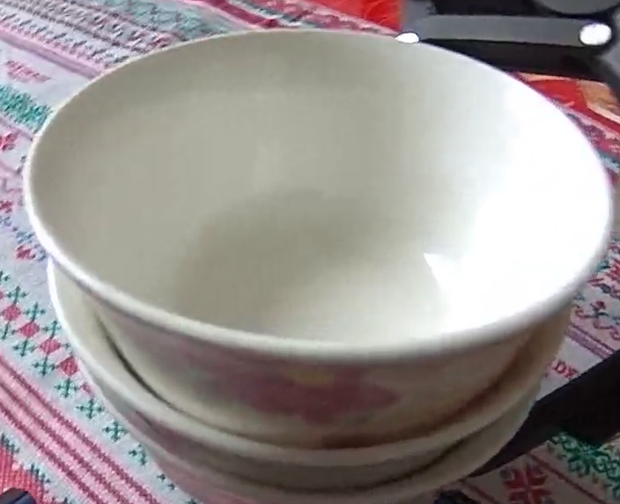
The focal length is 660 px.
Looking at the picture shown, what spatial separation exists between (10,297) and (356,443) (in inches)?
5.95

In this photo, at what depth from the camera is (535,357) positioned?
11.2cm

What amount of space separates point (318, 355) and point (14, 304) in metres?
0.158

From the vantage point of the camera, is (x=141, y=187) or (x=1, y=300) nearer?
(x=141, y=187)

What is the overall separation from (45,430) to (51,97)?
194mm

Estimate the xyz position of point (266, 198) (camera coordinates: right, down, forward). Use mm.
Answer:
(-11, -14, 174)

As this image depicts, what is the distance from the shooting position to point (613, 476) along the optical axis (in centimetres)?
18.0

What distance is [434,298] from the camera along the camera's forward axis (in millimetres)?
157

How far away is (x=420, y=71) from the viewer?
0.527 ft

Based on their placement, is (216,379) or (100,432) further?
(100,432)

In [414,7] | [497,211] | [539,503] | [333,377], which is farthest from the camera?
[414,7]

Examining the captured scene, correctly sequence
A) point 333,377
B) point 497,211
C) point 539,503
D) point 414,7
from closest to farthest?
1. point 333,377
2. point 497,211
3. point 539,503
4. point 414,7

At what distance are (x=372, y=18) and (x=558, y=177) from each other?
1.112ft

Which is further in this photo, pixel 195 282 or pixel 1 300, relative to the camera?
pixel 1 300

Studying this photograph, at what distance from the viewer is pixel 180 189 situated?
0.540ft

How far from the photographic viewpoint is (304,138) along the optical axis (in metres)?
0.171

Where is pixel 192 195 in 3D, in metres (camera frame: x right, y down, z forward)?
(-0.030, -0.015, 0.167)

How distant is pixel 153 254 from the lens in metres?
0.160

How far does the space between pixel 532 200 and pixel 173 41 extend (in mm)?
273

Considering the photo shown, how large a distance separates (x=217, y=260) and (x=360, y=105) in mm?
55

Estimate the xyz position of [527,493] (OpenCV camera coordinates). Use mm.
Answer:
(64, 68, 174)

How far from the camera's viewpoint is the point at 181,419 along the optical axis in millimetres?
103

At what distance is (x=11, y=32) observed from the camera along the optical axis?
365 mm
